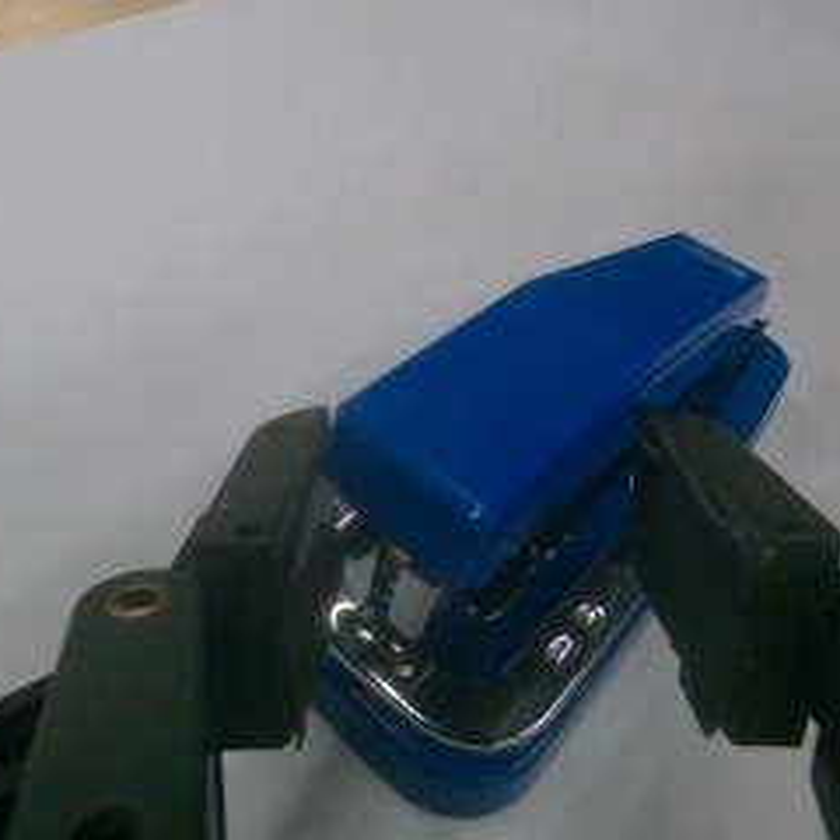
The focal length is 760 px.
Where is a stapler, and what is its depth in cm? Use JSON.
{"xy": [484, 617], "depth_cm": 11.0}
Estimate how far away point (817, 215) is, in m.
0.24
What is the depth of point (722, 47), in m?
0.33
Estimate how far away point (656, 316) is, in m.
0.10
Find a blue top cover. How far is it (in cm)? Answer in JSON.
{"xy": [586, 344], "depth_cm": 9.2}
